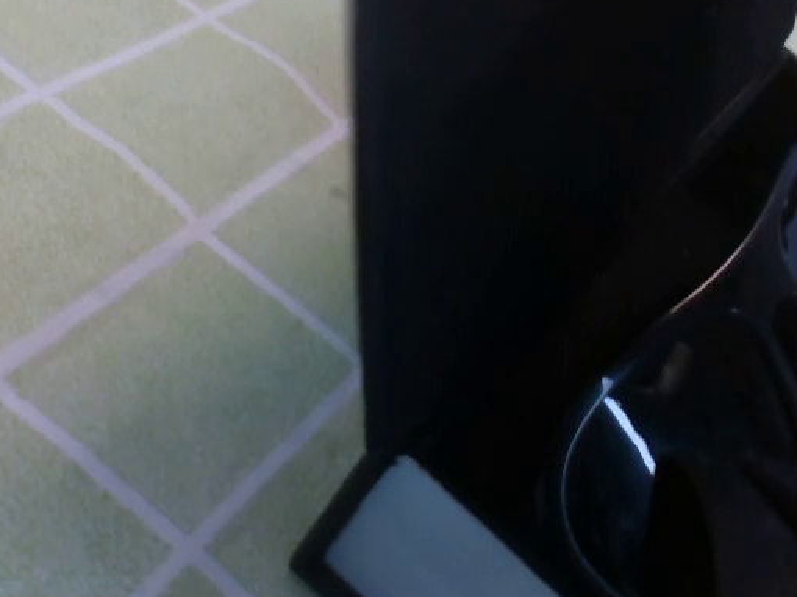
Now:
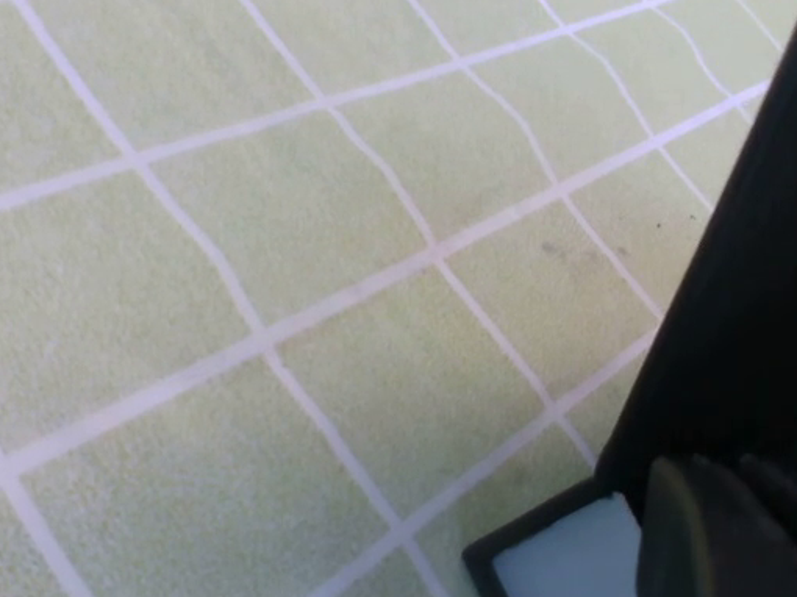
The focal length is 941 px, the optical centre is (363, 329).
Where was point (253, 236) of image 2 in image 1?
out of view
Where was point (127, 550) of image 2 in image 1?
out of view
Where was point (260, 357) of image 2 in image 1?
out of view
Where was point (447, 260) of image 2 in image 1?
[216, 231]
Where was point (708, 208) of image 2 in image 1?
hidden
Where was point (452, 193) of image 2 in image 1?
[211, 158]
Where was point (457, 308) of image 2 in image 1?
[232, 282]
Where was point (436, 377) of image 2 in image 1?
[215, 363]
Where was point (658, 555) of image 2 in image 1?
on the gripper
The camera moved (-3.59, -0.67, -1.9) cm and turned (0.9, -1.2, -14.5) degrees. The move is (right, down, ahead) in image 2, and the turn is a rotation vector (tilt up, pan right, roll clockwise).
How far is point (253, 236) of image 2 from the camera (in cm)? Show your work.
Match in image 1: out of view, so can't triangulate
Estimated depth ≈ 17.0 cm
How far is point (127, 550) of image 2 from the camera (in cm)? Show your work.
Match in image 1: out of view, so can't triangulate
Estimated depth ≈ 13.3 cm
